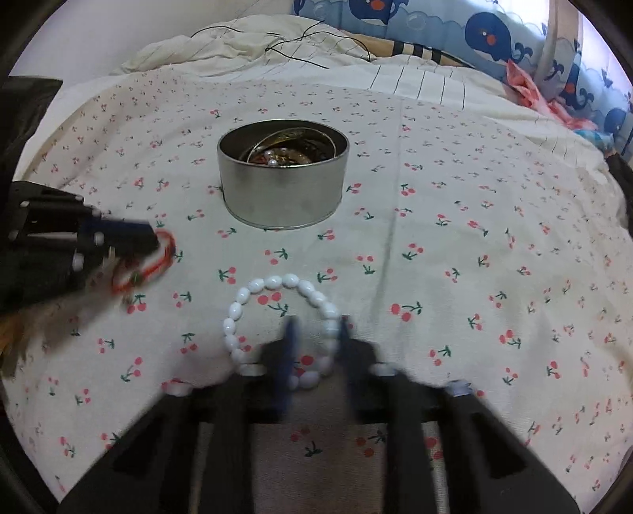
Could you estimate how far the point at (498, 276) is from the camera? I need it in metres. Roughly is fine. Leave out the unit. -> 0.14
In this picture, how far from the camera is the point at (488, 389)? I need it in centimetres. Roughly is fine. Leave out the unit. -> 10
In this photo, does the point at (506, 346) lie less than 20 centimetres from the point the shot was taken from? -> Yep
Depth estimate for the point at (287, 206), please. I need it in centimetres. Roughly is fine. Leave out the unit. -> 15
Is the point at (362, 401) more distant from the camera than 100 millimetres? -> Nope
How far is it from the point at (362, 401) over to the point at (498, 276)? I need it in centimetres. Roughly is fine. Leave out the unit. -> 13
